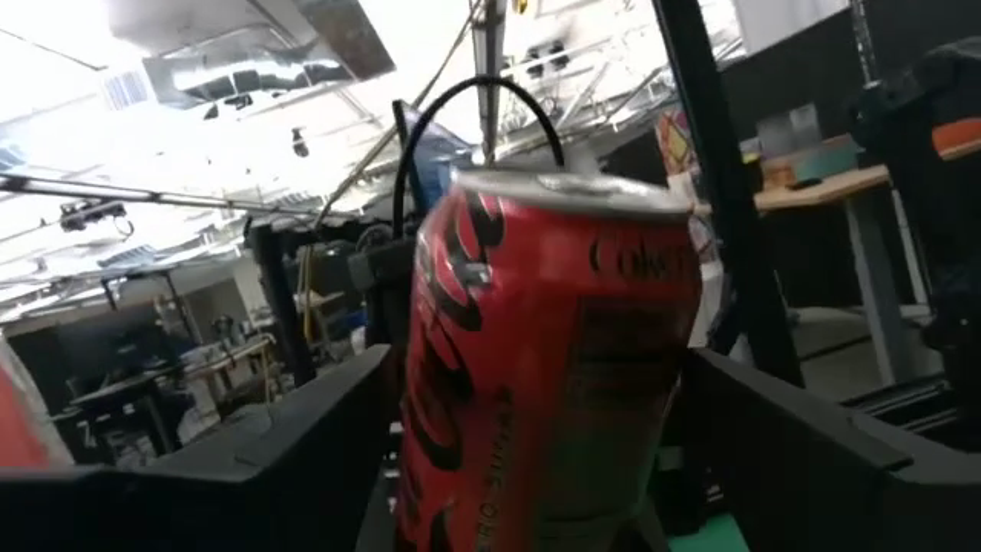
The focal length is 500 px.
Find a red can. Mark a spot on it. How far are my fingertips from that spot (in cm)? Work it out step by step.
Where the fingertips would meet: at (540, 367), depth ≈ 11.0 cm
Red can: at (557, 289), depth ≈ 8.5 cm
Forward = object depth − fingertip depth = 8.5 − 11.0 = -2.5 cm
Right of the fingertips ≈ 0.0 cm
Down from the fingertips ≈ -1.8 cm
Straight-line distance = √(forward² + right² + down²) = √((-2.5)² + 0.0² + (-1.8)²) = 3.1 cm
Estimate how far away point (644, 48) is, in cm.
414.6
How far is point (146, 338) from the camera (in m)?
3.583
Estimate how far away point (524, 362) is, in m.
0.088
